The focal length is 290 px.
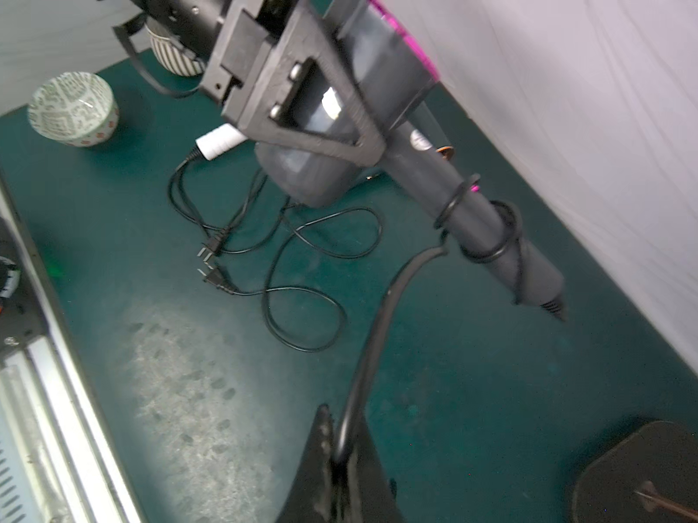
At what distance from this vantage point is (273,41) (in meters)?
0.14

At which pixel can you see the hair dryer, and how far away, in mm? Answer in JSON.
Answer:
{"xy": [386, 64], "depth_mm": 150}

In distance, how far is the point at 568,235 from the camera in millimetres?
524

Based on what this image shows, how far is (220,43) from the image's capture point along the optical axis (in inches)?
5.44

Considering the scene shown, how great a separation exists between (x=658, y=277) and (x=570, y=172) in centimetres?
19.3

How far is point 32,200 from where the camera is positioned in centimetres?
44.4

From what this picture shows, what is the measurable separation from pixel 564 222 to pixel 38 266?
2.803 ft

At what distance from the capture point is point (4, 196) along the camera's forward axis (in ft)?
1.43

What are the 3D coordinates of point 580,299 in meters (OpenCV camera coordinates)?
(0.369, 0.057, 0.493)

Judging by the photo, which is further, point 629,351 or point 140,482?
point 629,351

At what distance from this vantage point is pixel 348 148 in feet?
0.54

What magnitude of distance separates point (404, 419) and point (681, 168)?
1.518ft

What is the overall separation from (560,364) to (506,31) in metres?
0.48

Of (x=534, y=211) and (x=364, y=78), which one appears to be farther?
(x=534, y=211)

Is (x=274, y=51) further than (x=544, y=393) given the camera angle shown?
No

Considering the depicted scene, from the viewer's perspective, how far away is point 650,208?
0.43 m

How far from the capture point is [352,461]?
71mm

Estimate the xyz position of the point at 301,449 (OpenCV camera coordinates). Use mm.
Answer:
(-64, 233, 392)
